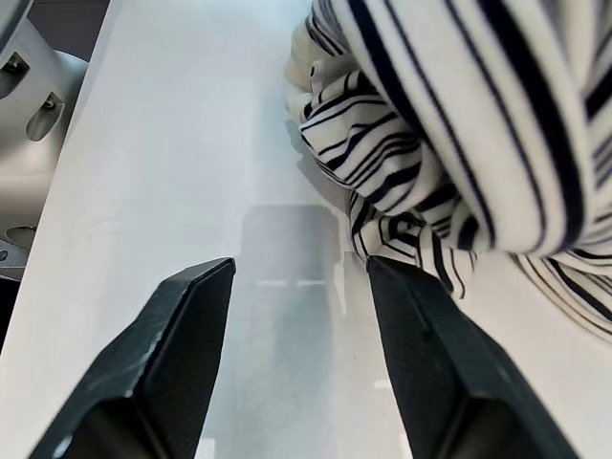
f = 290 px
> Give me the range from the camera to the point at (163, 120). Use centimeters. Reply in plain English.
I'd say 16 cm.
> What's the z-distance of the point at (208, 387) from the camera, in centimeters? Reply in plain English.
Maybe 8 cm.
> Identify the one closer to the camera: the point at (167, 151) or the point at (327, 372). Reply in plain English.
It's the point at (327, 372).
> I wonder if the point at (380, 196) is further away from the camera than the point at (165, 184).
nope
> what depth is the point at (32, 79) at
Use centimeters. Reply in plain English.
The point at (32, 79) sits about 14 cm away.
> Quick check: how far is the point at (208, 387) from the point at (327, 372), in centimeters? Reply in plain English.
roughly 6 cm
> Judging from the image, how far is the point at (167, 151) from the point at (165, 184), in centimeters? Reply in plain English.
Around 2 cm, point to point.
